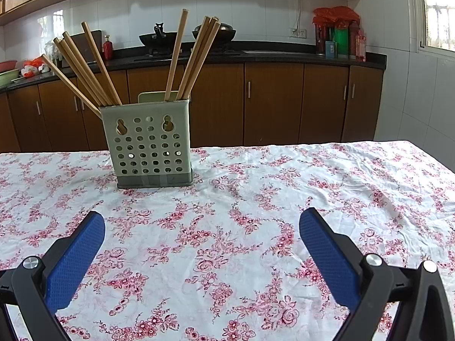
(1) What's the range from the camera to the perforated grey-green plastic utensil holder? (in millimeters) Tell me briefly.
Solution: Roughly 337 mm from the viewpoint.
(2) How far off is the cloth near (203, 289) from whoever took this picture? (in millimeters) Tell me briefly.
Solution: That's 204 mm.
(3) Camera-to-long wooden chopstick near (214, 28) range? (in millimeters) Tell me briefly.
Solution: I'd say 251 mm.
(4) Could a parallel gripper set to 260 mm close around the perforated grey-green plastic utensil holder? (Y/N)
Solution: Y.
